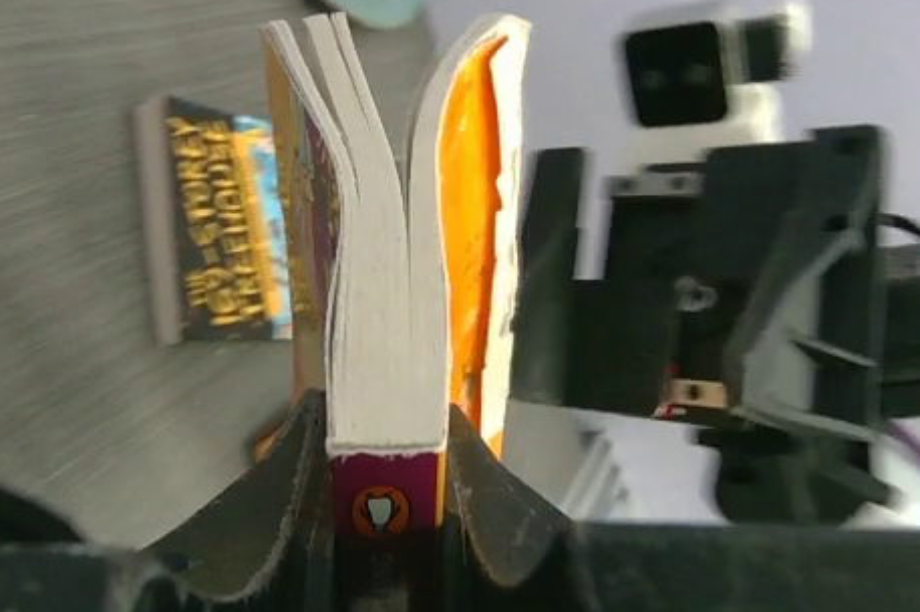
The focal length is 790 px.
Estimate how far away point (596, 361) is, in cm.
29.3
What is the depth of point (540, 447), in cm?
72.1
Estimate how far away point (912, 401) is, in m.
0.317
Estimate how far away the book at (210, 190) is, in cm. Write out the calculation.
Physical size ≈ 12.6 cm
Endpoints: (202, 105), (224, 338)
Size in pixels = √((224 - 202)² + (338 - 105)²) = 234 px
Depth = focal length · physical size / size in pixels = 790 · 12.6 / 234 = 42.5 cm
